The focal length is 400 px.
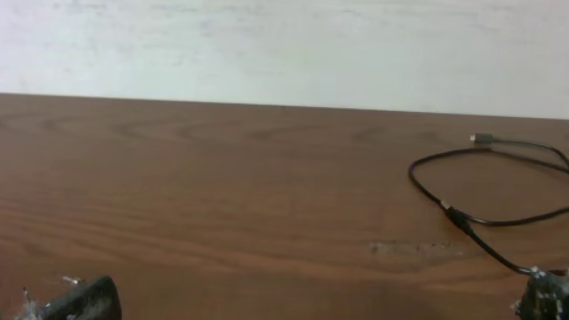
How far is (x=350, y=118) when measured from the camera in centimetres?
58.2

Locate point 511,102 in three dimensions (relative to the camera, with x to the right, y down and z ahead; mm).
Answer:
(335, -85, 567)

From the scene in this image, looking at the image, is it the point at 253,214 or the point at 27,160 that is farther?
the point at 27,160

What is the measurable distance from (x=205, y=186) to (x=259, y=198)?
2.61 inches

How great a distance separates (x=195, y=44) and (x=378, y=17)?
10.64 inches

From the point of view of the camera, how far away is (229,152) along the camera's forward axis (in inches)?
20.04

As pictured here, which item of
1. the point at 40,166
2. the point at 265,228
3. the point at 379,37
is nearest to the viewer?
the point at 265,228

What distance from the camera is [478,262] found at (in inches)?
12.82

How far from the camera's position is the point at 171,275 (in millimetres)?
333

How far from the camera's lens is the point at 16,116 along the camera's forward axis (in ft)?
2.049

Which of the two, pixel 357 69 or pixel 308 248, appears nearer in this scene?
pixel 308 248

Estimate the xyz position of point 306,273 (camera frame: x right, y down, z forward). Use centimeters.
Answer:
(1.8, 9.4, 32.6)

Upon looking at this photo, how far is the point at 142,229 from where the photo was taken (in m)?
0.386

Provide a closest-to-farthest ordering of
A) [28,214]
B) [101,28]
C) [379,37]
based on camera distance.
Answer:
[28,214], [379,37], [101,28]

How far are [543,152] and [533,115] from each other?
0.376 feet

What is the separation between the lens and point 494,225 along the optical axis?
365 millimetres

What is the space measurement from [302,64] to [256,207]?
0.273 meters

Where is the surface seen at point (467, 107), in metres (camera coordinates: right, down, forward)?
(0.275, -0.079, 0.583)

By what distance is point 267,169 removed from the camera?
0.470 metres

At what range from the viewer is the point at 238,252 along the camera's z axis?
35.2 centimetres

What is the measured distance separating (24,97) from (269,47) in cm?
42.7

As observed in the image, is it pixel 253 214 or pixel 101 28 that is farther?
pixel 101 28

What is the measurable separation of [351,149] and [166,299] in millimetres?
288
